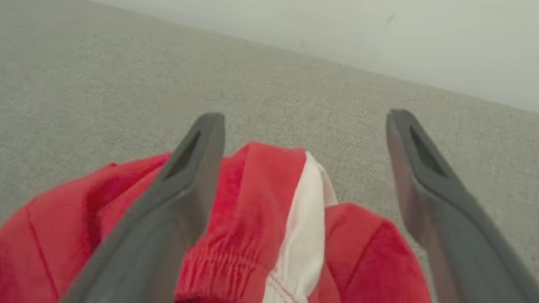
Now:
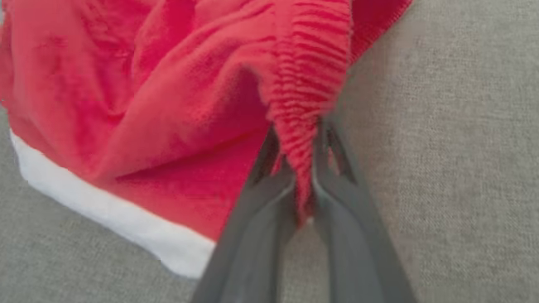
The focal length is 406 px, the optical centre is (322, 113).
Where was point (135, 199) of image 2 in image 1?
out of view
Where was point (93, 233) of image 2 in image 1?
out of view
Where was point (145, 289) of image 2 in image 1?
out of view
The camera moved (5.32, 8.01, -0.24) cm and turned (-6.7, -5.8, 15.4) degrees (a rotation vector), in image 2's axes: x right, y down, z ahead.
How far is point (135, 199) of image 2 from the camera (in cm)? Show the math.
In image 1: out of view, so can't triangulate
Depth by eye ≈ 16.6 cm
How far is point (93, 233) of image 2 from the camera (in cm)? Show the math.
In image 1: out of view, so can't triangulate
Depth by eye ≈ 18.3 cm
